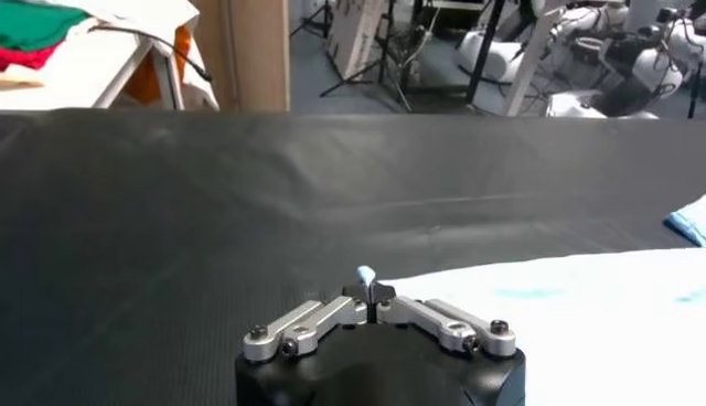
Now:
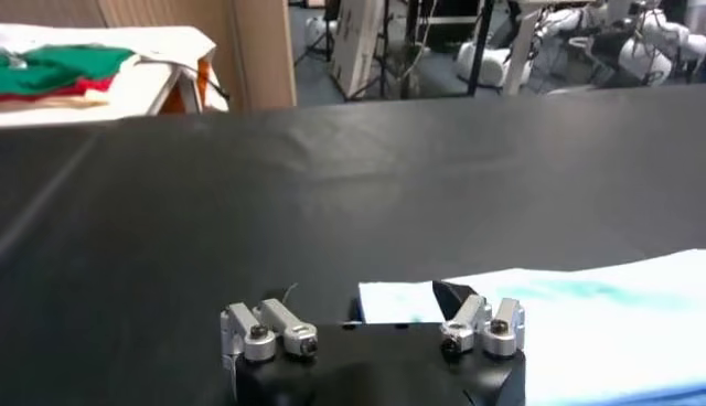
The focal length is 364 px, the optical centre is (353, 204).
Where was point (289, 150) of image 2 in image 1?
[281, 181]
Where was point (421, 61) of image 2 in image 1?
[424, 47]
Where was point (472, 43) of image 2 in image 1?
[478, 33]
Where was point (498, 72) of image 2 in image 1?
[502, 66]
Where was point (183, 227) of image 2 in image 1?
[114, 314]
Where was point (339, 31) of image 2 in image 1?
[339, 6]
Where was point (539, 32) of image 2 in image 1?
[554, 30]
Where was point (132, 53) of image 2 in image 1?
[87, 16]
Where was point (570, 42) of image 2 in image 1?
[578, 41]
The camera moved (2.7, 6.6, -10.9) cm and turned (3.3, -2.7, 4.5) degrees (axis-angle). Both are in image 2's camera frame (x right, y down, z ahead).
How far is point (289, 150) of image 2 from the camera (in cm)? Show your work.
Match in image 1: (281, 181)
Lens distortion: small
Corrected for the turn = (281, 181) rotated by (-3.3, 2.7, -4.5) degrees = (298, 207)
Parallax in y = 207 - 150 = 57 px
Pixels from centre = 207 - 204 = 3 px
Depth = (focal length * move down - pixels from centre * move ahead) / parallax = (364 * 6.6 - 3 * (-10.9)) / 57 = (2402.4 - (-32.7)) / 57 = 2435.1 / 57 = 42.7 cm
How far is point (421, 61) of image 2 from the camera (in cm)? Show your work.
Match in image 1: (424, 47)
Lens distortion: small
Corrected for the turn = (424, 47) rotated by (-3.3, 2.7, -4.5) degrees = (428, 64)
Parallax in x = 428 - 421 = 7 px, too small to triangulate
Estimated depth ≈ 337.5 cm
